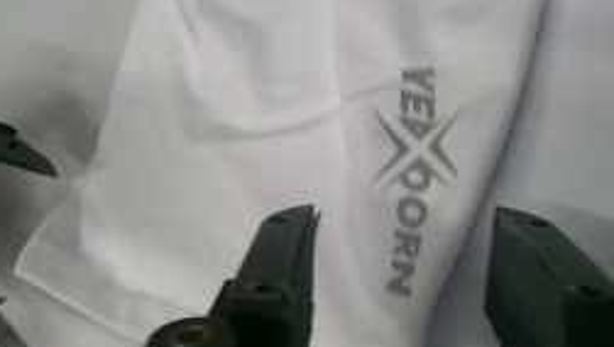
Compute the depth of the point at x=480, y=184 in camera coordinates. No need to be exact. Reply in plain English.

It's roughly 13cm from the lens.

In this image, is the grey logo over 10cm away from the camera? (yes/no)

Yes

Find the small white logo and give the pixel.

I can't see the small white logo here.

